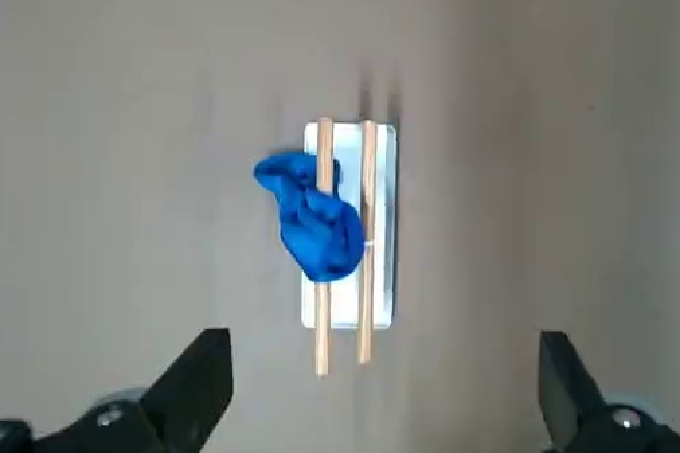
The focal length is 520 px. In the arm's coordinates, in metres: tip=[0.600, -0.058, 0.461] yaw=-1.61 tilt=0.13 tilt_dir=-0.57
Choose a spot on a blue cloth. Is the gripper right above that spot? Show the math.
Blue cloth: pixel (320, 226)
Where the gripper would land: (390, 206)
Offset right in the picture ≈ -0.062 m
Offset up in the picture ≈ -0.004 m
Picture right, in the arm's axes = (cos(yaw), sin(yaw)) = (cos(-1.61), sin(-1.61)) = (-0.039, -0.999)
Picture up, in the arm's axes = (-sin(yaw), cos(yaw)) = (0.999, -0.039)
Move = offset right · picture right + offset up · picture up = -0.062 · (-0.039, -0.999) + (-0.004) · (0.999, -0.039) = (-0.002, 0.062) m
Target = tip + move = (0.600, -0.058) + (-0.002, 0.062) = (0.598, 0.004) m
Distance to move = √((-0.002)² + 0.062²) = 0.062 m
Lined up (within 0.02 m)? 0.062 ≥ 0.02, so no
